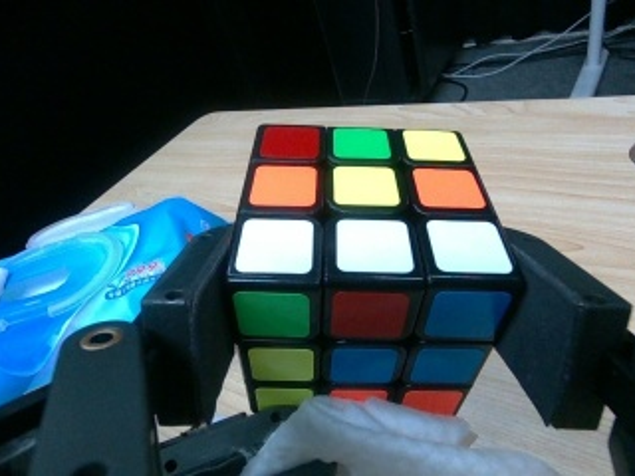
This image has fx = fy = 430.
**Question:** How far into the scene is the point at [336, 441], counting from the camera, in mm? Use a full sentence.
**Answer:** The estimated depth of the point at [336, 441] from the camera is 96 mm.

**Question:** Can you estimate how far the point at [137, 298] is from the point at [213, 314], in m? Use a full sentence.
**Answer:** The 3D distance between the point at [213, 314] and the point at [137, 298] comes to 0.186 m.

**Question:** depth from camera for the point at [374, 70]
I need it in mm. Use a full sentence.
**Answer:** The distance between the lens and the point at [374, 70] is 1462 mm.

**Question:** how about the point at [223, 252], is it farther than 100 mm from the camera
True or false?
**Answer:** False.

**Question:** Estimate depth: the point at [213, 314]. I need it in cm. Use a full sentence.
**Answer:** Seen from the camera, the point at [213, 314] lies at a depth of 7.6 cm.

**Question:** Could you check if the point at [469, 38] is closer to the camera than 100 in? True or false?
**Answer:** True.

